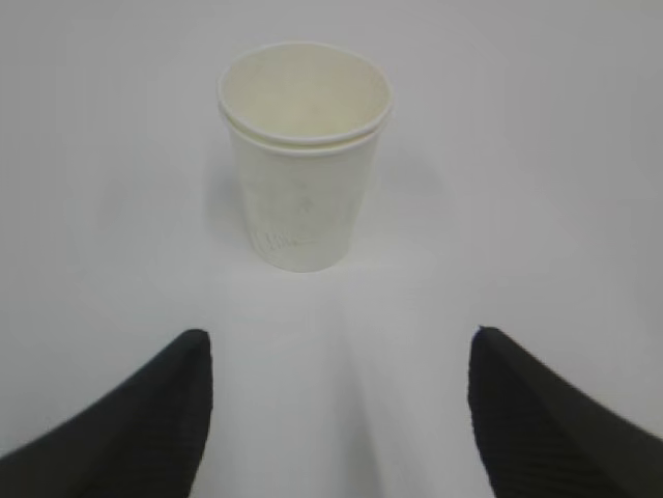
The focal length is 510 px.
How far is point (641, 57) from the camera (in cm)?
43.8
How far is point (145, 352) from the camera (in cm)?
21.9
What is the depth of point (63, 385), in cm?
20.7
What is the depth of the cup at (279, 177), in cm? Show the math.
Physical size ≈ 10.3 cm
Edge pixels: (258, 252), (319, 43)
Size in the image = √((319 - 258)² + (252 - 43)²) = 218 px
Depth = focal length × physical size / size in the image = 510 × 10.3 / 218 = 24.1 cm
